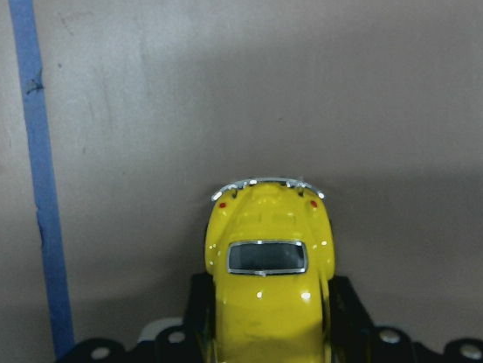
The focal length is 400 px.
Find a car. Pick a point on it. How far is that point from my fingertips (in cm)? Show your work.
Where the fingertips would meet: pixel (268, 299), depth ≈ 16.0 cm
Car: pixel (268, 249), depth ≈ 13.7 cm
Ahead = object depth - fingertip depth = 13.7 - 16.0 = -2.3 cm
Right of the fingertips ≈ -0.2 cm
Down from the fingertips ≈ -2.5 cm
Straight-line distance = √(ahead² + right² + down²) = √((-2.3)² + (-0.2)² + (-2.5)²) = 3.4 cm
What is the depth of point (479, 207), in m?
0.15
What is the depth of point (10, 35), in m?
0.17
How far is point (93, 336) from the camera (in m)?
0.18
